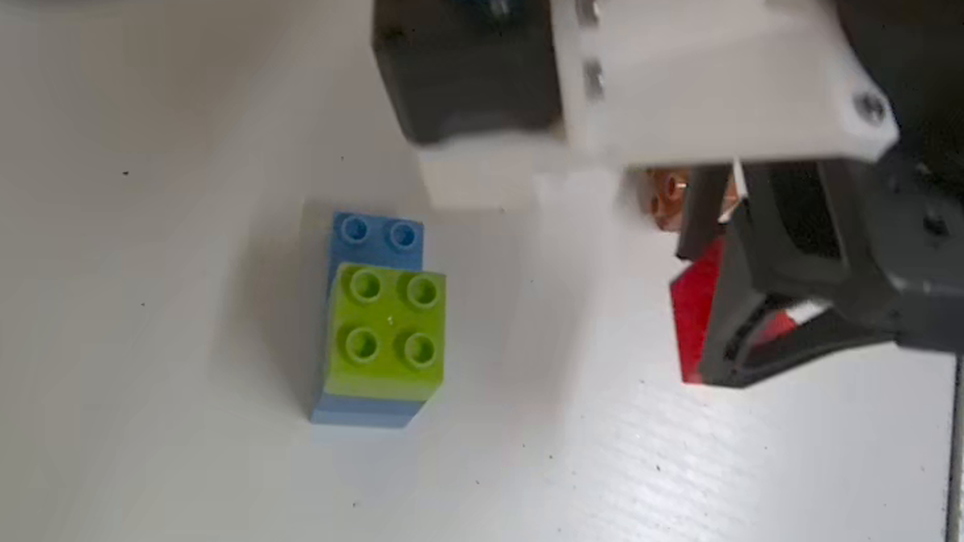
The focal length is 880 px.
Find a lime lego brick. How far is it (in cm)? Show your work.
Pixel: (390, 309)
Opposite edges: (382, 399), (390, 272)
Size in pixels = √((390 − 382)² + (399 − 272)²) = 127 px
Real size ≈ 3.6 cm
Depth = focal length × real size / size in pixels = 880 × 3.6 / 127 = 24.9 cm
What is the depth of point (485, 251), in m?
0.329
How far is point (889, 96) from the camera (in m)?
0.170
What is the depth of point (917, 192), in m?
0.167
